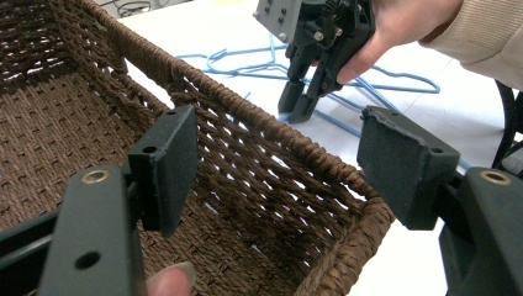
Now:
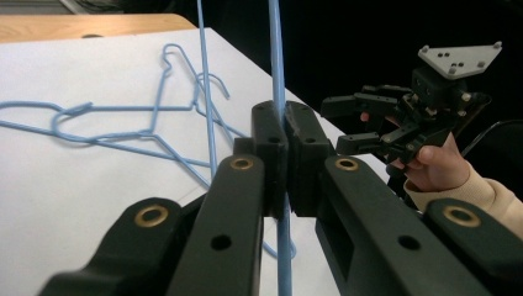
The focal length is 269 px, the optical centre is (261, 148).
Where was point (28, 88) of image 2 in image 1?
[183, 46]
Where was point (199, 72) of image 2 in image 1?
hidden
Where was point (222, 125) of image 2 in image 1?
hidden
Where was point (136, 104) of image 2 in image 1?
[256, 47]
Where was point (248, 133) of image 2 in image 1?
hidden
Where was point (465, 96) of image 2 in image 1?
moved
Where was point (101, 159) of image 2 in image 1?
[245, 83]
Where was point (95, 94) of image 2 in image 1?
[225, 44]
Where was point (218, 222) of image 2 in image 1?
on the gripper
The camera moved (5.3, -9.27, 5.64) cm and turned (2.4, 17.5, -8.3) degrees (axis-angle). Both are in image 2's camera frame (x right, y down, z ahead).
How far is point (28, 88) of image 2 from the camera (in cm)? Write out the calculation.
Match in image 1: (183, 46)
Lens distortion: small
Without the rotation = (183, 46) rotated by (-2.4, -17.5, 8.3) degrees = (103, 28)
Shift in x = 103 - 28 = 75 px
Pixels from centre = 103 - 261 = -158 px
Depth = (focal length * move right - pixels from centre * move ahead) / shift = (269 * 5.3 - (-158) * 5.64) / 75 = (1425.7 - (-891.12)) / 75 = 2316.82 / 75 = 30.9 cm
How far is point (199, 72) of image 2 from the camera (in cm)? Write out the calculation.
Match in image 1: hidden, so can't triangulate
Depth by eye: about 47.2 cm
